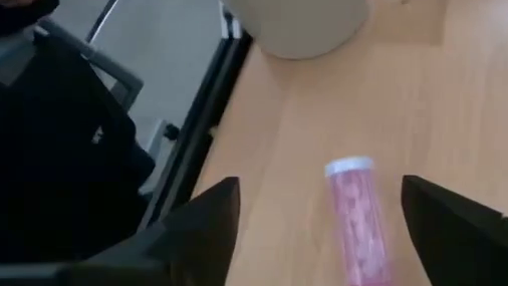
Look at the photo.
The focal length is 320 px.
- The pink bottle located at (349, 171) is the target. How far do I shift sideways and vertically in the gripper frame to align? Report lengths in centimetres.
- right by 1.9 centimetres and down by 2.6 centimetres
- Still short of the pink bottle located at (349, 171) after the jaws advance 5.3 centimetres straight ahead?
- yes
